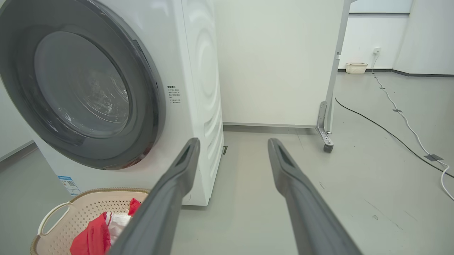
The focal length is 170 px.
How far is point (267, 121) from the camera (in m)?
1.046
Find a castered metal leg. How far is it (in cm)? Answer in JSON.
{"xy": [320, 124], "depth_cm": 99.1}
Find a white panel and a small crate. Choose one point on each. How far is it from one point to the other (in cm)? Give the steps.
White panel: pixel (277, 60), depth: about 87.0 cm
Small crate: pixel (356, 67), depth: about 249.1 cm
Difference in the image plane: about 173.7 cm
Depth difference = 249.1 - 87.0 = 162.1 cm
Total distance = sqrt(difference in the image plane^2 + depth difference^2) = sqrt(173.7^2 + 162.1^2) = 237.6 cm
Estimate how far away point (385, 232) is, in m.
0.510
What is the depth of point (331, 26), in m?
0.760
